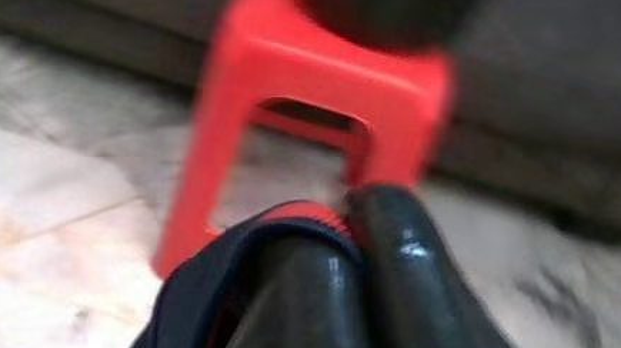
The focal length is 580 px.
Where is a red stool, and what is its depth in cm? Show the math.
Position in the image: (271, 53)
Opposite edges: (197, 105), (421, 166)
Apparent size = sqrt((421 - 197)**2 + (166 - 105)**2) = 232 px
Physical size ~ 29.2 cm
Distance = focal length * physical size / apparent size = 580 * 29.2 / 232 = 73.0 cm
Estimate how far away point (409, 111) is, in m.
0.676
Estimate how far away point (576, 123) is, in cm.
91.5
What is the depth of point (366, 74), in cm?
66.3
